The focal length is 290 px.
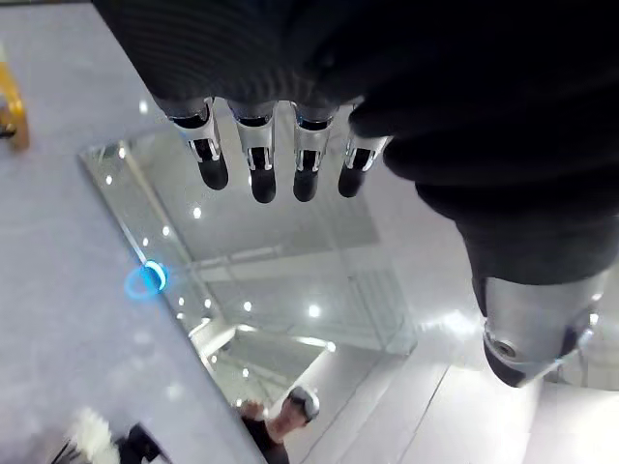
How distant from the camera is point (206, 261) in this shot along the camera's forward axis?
1.677 ft

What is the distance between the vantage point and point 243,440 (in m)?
0.498

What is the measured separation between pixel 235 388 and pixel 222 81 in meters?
0.538

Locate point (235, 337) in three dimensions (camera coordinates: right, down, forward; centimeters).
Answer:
(-14.5, 17.6, 52.0)

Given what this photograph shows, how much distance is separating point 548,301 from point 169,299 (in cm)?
47.9

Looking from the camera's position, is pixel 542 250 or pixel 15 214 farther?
pixel 15 214

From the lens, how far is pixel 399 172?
8.4 centimetres

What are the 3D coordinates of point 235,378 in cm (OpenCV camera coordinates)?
(-14.1, 24.2, 50.5)

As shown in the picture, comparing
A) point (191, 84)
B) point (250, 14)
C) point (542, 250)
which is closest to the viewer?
point (250, 14)

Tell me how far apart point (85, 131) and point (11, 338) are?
287mm

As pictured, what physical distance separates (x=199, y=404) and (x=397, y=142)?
525mm

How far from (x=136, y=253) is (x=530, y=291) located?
19.04 inches

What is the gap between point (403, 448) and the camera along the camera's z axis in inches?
33.01

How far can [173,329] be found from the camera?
0.458m

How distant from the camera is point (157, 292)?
17.76 inches

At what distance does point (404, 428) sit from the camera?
86.3cm

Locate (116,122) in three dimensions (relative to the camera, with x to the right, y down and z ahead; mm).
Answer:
(-309, -182, 448)

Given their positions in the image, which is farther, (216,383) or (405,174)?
(216,383)

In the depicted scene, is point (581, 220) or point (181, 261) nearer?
point (581, 220)

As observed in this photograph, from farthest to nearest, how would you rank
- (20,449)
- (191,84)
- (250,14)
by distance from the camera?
(20,449), (191,84), (250,14)

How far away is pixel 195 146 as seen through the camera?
13.4 centimetres

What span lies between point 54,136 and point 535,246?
0.544 metres

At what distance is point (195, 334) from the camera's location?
1.562ft
